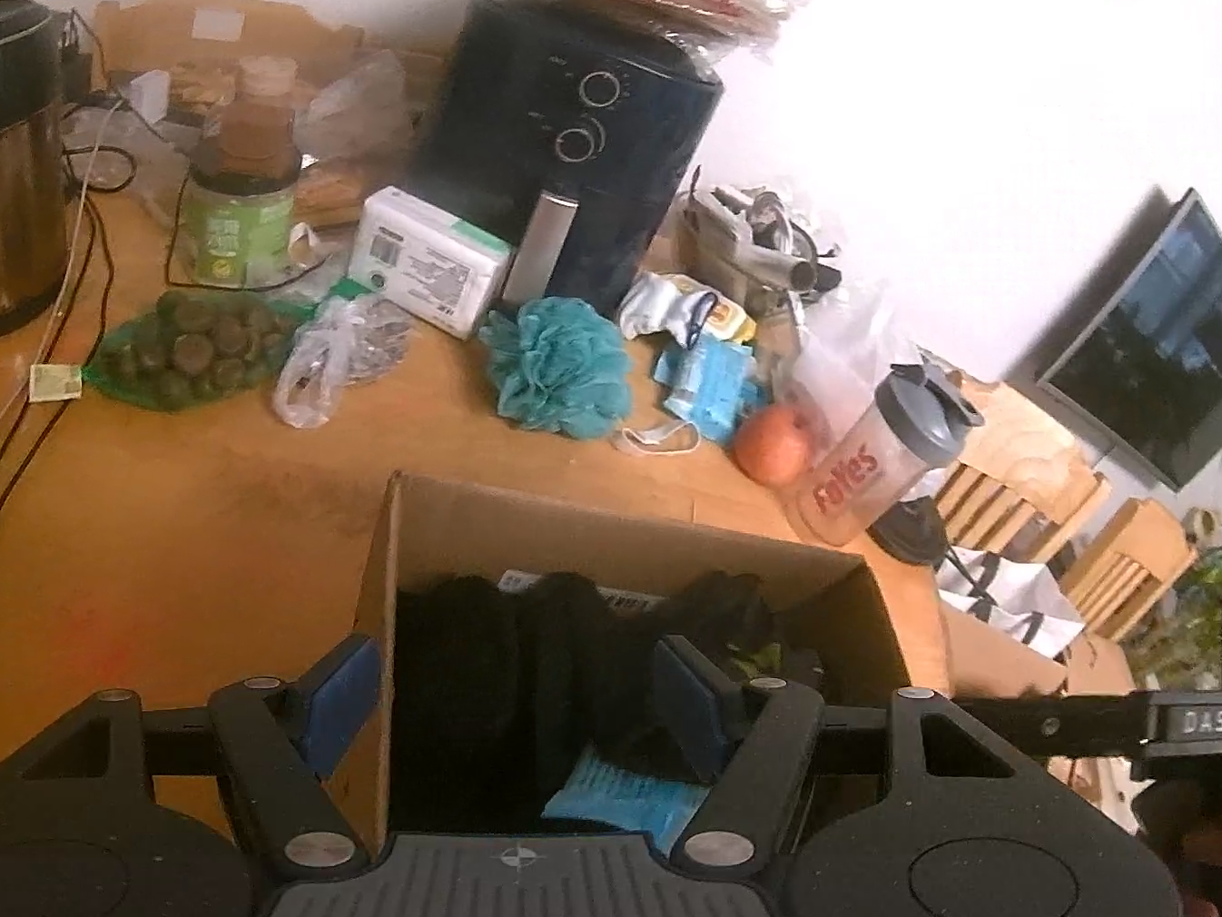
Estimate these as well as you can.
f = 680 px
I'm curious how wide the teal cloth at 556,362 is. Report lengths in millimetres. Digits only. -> 106
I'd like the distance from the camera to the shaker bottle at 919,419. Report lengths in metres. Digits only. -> 0.461
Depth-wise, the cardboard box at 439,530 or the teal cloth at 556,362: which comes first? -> cardboard box
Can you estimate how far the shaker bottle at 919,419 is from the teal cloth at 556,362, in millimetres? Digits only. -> 293
